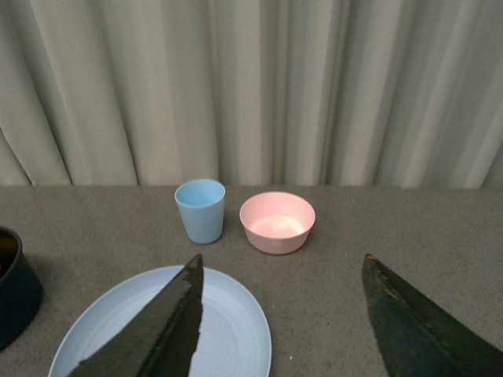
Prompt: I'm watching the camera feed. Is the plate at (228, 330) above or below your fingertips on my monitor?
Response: Below.

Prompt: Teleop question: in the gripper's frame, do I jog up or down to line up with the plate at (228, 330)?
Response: Down.

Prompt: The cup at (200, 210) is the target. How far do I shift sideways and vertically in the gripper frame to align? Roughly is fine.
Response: 83 mm to the left, then 182 mm down.

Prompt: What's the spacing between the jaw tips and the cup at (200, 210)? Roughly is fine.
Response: ~365 mm.

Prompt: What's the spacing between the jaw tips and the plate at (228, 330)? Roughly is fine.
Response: ~302 mm.

